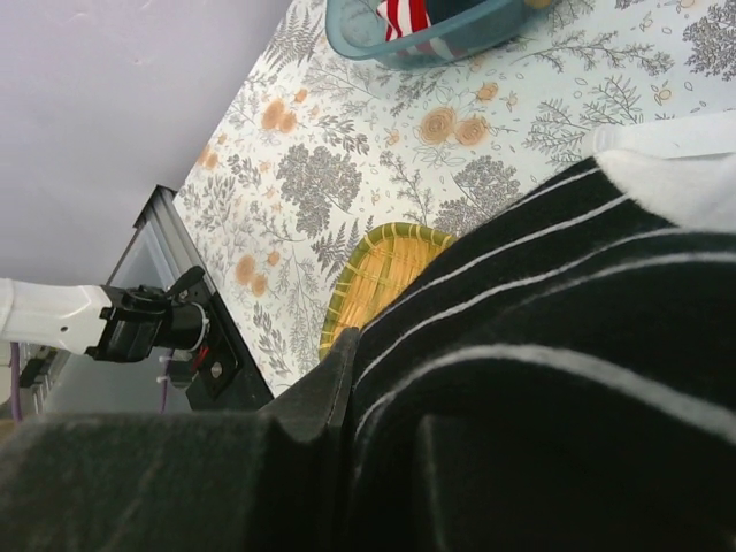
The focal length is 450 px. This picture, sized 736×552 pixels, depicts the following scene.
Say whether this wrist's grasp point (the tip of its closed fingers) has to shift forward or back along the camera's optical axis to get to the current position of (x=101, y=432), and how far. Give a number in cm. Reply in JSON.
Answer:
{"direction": "back", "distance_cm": 11.5}

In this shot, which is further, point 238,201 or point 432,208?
point 238,201

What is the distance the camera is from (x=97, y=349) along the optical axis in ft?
1.593

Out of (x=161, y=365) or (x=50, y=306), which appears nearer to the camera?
(x=50, y=306)

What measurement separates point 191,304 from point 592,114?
0.505 m

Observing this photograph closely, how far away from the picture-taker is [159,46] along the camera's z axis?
0.637 metres

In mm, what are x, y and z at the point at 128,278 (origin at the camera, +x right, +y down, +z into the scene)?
(-427, -4, 798)

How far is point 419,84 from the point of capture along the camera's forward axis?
469 millimetres

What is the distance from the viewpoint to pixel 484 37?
0.394 meters

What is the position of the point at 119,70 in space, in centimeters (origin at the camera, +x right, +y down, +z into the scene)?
(-35.3, -29.8, 63.2)

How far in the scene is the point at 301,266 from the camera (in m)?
0.520

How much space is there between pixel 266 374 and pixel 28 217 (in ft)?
1.627

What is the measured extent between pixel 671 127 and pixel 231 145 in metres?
0.561

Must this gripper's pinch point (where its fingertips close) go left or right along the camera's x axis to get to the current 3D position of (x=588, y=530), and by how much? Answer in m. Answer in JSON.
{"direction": "right", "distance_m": 0.016}

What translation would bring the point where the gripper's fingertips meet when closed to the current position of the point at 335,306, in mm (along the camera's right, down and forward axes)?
(-30, 5, 282)

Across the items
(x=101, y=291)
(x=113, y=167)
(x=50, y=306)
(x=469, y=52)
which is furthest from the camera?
(x=113, y=167)

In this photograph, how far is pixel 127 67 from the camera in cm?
63.5

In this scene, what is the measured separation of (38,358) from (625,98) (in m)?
1.137

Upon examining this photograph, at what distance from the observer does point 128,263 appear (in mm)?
809

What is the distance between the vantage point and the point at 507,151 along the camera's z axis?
390mm

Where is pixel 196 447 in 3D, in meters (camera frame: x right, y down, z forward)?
(-0.013, 0.013, 0.034)

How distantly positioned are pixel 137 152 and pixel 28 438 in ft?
2.627

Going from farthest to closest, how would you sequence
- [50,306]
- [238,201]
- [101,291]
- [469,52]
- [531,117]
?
1. [238,201]
2. [101,291]
3. [50,306]
4. [469,52]
5. [531,117]

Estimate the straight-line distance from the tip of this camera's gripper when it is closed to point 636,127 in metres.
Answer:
0.279

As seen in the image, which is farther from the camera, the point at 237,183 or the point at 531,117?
the point at 237,183

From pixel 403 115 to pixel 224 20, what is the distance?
37.1 centimetres

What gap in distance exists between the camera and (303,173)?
0.556 meters
